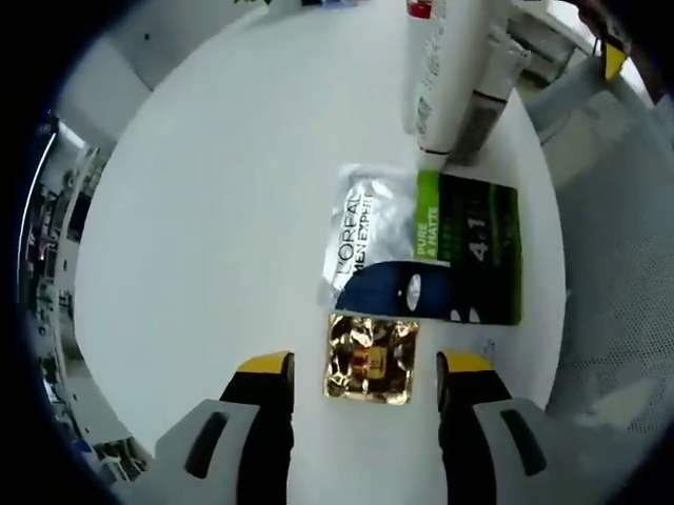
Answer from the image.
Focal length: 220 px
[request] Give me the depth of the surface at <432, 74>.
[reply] 8.1 cm
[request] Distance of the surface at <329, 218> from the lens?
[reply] 17.2 cm
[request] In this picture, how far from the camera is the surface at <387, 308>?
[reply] 15.2 cm
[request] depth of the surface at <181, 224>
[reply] 19.2 cm
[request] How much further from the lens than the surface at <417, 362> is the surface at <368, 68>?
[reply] 7.2 cm
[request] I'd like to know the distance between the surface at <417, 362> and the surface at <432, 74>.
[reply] 18.1 cm
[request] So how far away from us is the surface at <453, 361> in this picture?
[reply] 8.7 cm
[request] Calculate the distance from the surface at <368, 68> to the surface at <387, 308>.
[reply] 29.5 cm
